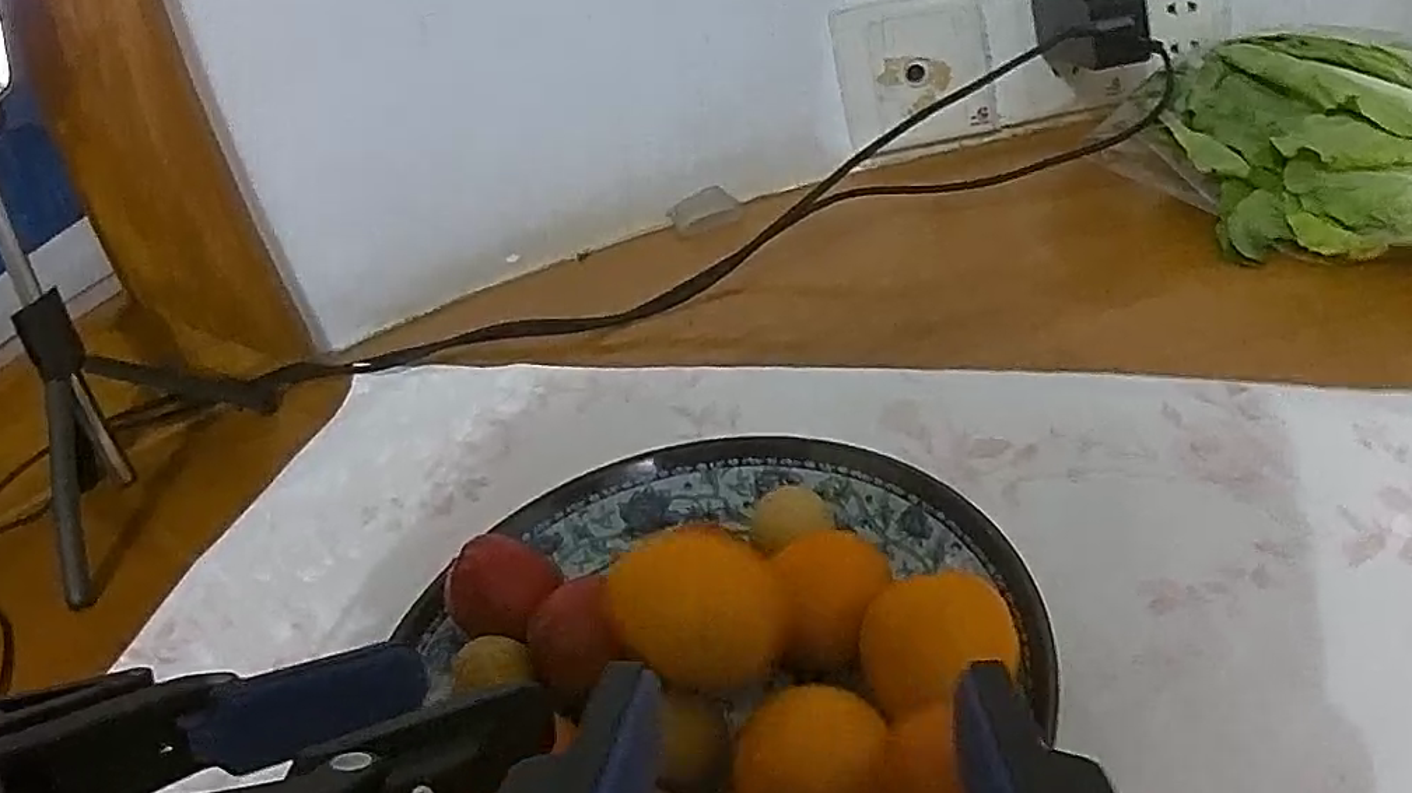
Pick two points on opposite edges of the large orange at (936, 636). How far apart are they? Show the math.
Physical span ≈ 3.2 cm
Edge pixels: (861, 662), (1010, 612)
Apparent span = √((1010 - 861)² + (662 - 612)²) = 157 px
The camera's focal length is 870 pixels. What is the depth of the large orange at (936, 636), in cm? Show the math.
Distance = focal length · physical span / apparent span = 870 · 3.2 / 157 = 17.7 cm
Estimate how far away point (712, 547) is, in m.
0.179
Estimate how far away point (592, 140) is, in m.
0.431
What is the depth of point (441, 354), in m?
0.399
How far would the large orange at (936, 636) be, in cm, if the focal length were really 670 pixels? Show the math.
Distance = focal length · physical span / apparent span = 670 · 3.2 / 157 = 13.7 cm
